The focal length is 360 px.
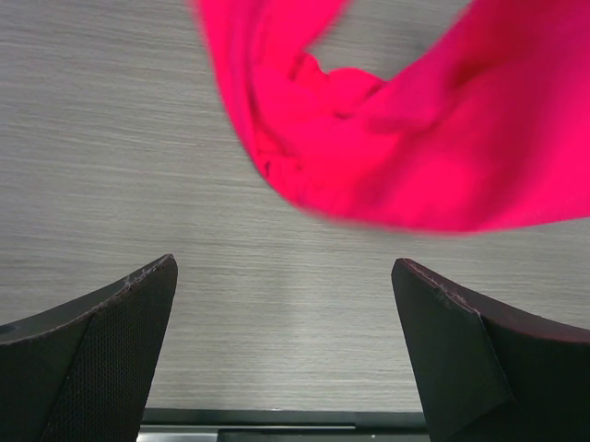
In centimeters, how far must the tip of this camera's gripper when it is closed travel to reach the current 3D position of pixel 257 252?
23.3

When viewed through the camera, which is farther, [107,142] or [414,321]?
[107,142]

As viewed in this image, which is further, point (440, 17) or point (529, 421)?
point (440, 17)

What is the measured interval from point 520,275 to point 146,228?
41.6 cm

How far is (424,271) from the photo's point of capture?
128 millimetres

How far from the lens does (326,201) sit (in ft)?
1.285

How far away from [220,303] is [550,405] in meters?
0.328

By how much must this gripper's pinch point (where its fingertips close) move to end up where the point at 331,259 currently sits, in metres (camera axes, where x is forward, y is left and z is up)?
(0.238, -0.041, -0.020)

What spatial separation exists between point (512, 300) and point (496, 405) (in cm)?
38.5

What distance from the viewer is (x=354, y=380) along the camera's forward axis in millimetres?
367

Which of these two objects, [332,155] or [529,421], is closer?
[529,421]

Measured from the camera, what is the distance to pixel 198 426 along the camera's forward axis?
0.341 m

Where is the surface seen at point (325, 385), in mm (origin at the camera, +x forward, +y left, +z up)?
(362, -30, -163)

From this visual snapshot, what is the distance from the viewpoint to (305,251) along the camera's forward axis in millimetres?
385

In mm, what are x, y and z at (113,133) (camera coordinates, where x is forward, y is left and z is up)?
(383, 194, 95)

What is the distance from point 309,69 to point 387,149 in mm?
132

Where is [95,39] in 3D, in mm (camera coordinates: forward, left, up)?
(401, 225, 206)

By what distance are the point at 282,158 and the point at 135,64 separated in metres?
0.196

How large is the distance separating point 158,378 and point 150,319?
0.263 m

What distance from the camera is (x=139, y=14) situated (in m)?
0.413

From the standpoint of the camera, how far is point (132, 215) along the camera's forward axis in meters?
0.370

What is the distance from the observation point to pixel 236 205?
385 millimetres

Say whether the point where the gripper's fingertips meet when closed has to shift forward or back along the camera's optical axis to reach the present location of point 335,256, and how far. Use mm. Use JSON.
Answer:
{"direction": "forward", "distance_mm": 239}

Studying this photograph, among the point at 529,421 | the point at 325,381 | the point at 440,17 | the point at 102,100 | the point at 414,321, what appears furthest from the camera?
the point at 440,17

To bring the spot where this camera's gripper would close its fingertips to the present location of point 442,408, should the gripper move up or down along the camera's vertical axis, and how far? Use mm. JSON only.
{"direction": "down", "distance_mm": 36}

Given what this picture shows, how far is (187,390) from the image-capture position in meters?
0.345

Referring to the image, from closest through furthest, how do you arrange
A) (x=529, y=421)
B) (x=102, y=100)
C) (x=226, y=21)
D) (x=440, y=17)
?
(x=529, y=421) → (x=102, y=100) → (x=226, y=21) → (x=440, y=17)
